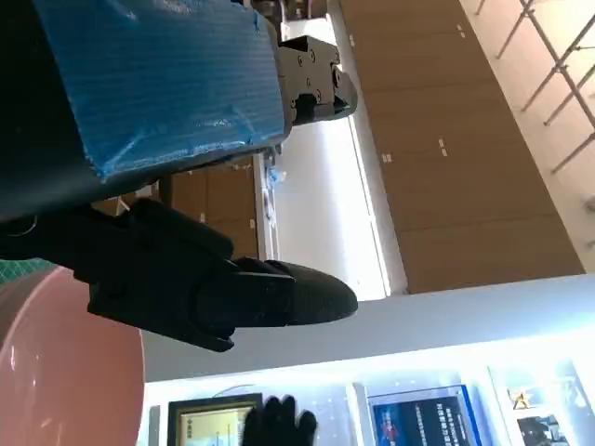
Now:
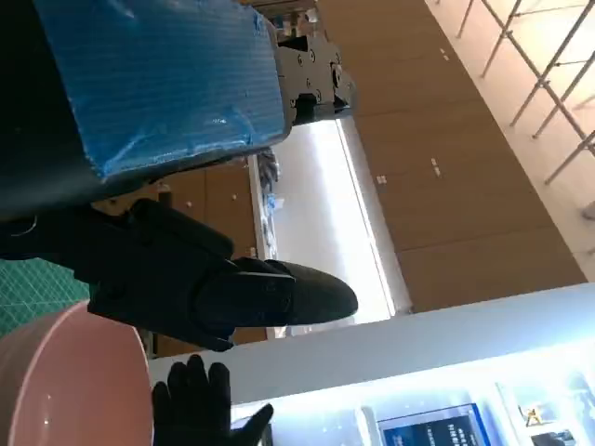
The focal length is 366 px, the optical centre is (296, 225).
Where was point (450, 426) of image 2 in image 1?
[438, 405]
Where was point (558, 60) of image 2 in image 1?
[578, 44]
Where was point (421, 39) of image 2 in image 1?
[438, 13]
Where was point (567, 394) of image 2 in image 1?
[556, 381]
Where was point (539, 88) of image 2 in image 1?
[556, 73]
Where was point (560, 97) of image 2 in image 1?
[576, 83]
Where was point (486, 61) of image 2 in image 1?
[504, 41]
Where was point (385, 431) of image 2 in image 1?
[374, 407]
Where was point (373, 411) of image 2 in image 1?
[364, 387]
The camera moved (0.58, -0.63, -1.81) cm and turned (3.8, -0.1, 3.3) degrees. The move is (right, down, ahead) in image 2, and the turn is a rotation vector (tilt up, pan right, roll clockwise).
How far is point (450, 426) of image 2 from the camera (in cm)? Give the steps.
In image 1: (438, 405)
Lens distortion: small
Corrected for the turn = (438, 405) rotated by (-3.8, 0.1, -3.3) degrees = (455, 427)
Shift in x = 455 − 450 = 5 px, too small to triangulate
Estimated depth ≈ 97.1 cm
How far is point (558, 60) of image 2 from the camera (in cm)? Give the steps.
In image 1: (578, 44)
Lens distortion: small
Corrected for the turn = (578, 44) rotated by (-3.8, 0.1, -3.3) degrees = (560, 58)
Shift in x = 560 − 558 = 2 px, too small to triangulate
Estimated depth ≈ 245.8 cm
